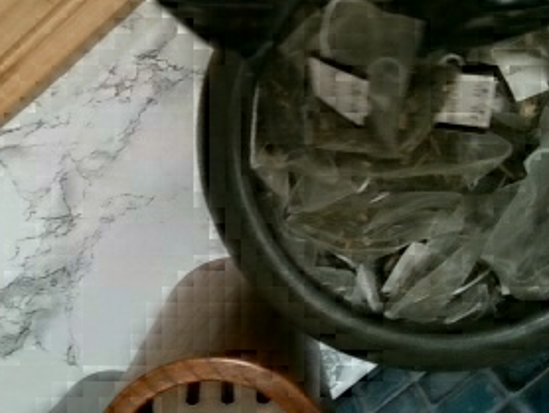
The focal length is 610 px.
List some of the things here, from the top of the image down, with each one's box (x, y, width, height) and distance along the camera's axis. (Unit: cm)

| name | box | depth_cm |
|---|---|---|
| clear plastic bag | [251, 53, 61, 113] | 20.5 |
| clear plastic bag | [286, 130, 225, 76] | 19.1 |
| clear plastic bag | [253, 150, 37, 54] | 20.8 |
| clear plastic bag | [286, 192, 176, 71] | 20.2 |
| clear plastic bag | [385, 239, 99, 83] | 20.0 |
| round wooden slotted object | [107, 259, 213, 154] | 23.6 |
| clear plastic bag | [346, 263, 39, 51] | 20.6 |
| clear plastic bag | [312, 267, 45, 29] | 20.8 |

